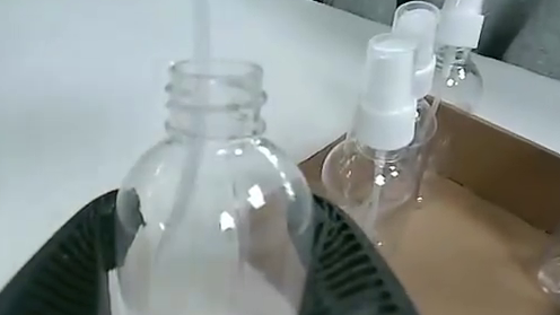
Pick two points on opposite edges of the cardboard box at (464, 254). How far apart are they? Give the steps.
Actual size ≈ 8.6 cm
Opposite edges: (394, 254), (542, 254)
Apparent size = 542 − 394 = 148 px
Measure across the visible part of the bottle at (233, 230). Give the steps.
Actual size ≈ 4.4 cm
Opposite edges: (117, 230), (312, 230)
Apparent size = 312 − 117 = 195 px
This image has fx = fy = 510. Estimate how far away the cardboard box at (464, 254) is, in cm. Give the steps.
Depth = focal length × actual size / apparent size = 510 × 8.6 / 148 = 29.6 cm
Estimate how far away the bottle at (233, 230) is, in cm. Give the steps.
Depth = focal length × actual size / apparent size = 510 × 4.4 / 195 = 11.5 cm
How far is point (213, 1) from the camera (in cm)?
59.2
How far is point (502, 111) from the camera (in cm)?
42.8
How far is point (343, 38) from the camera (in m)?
0.519
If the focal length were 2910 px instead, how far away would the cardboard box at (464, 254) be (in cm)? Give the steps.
Depth = focal length × actual size / apparent size = 2910 × 8.6 / 148 = 169.1 cm
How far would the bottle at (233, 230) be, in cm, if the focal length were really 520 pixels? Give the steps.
Depth = focal length × actual size / apparent size = 520 × 4.4 / 195 = 11.7 cm
